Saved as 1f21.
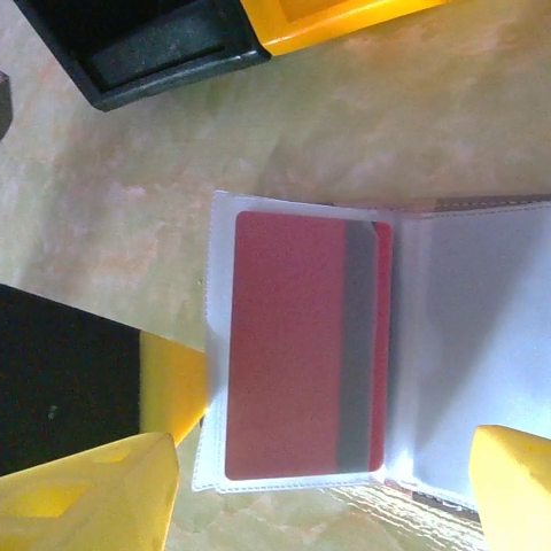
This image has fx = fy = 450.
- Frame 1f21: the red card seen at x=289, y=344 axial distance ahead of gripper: 4.8 cm
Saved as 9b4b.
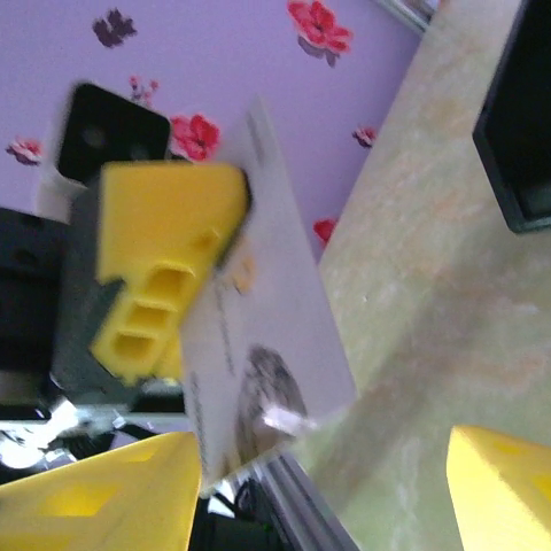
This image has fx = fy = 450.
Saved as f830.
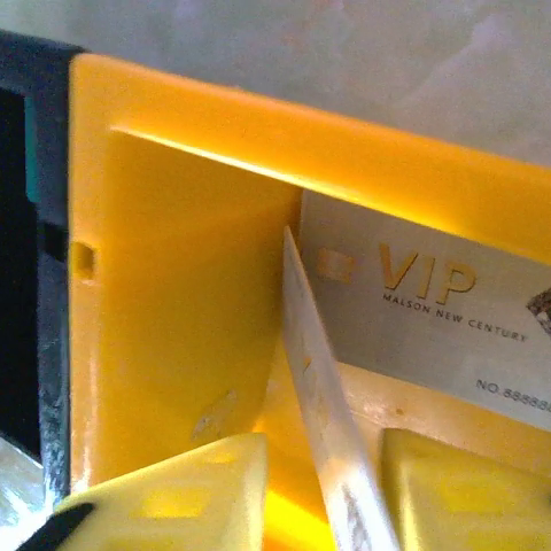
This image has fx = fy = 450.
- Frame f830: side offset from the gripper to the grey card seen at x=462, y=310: right by 3.7 cm
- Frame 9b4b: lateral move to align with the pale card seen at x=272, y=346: left by 1.1 cm
